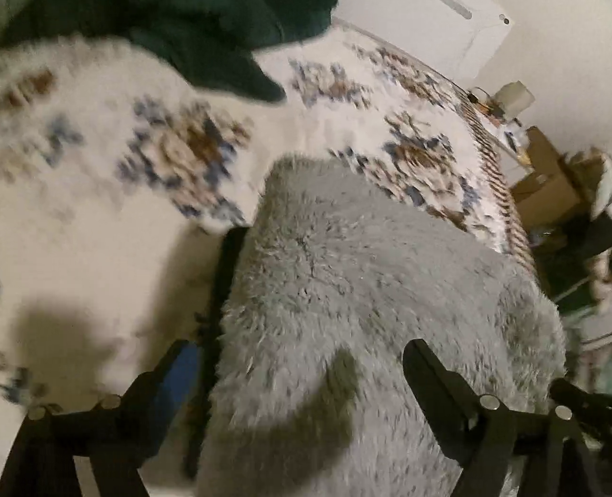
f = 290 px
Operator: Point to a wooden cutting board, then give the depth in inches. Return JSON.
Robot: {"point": null, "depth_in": null}
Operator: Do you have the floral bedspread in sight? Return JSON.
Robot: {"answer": true}
